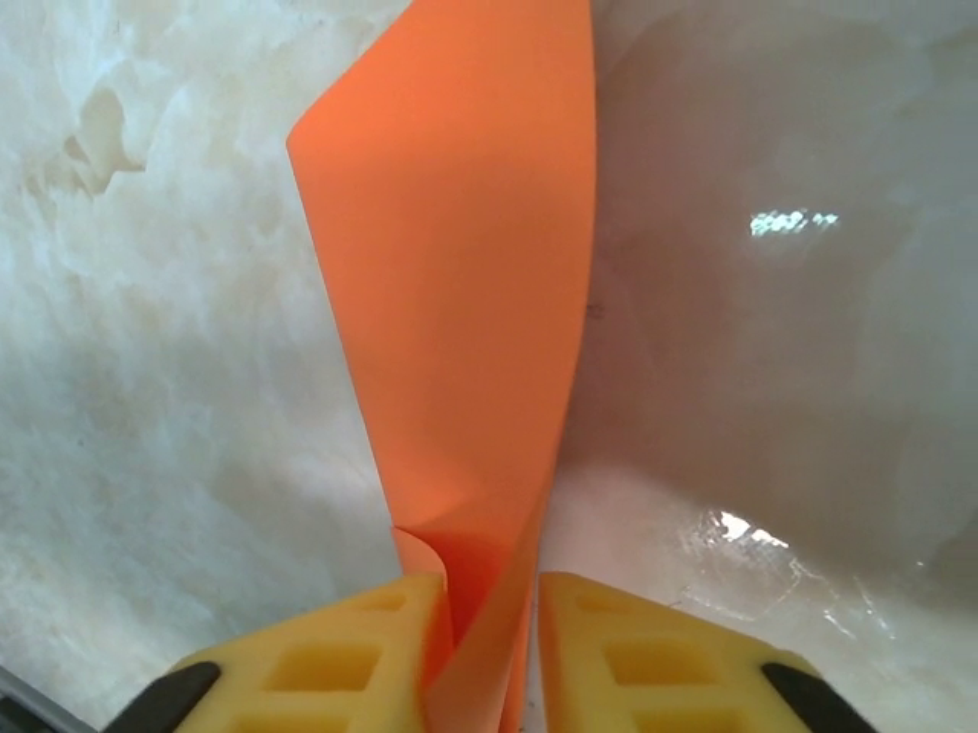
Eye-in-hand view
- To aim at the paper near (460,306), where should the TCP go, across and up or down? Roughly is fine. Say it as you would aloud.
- one centimetre left / three centimetres up
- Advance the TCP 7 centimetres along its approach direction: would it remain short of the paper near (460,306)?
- no
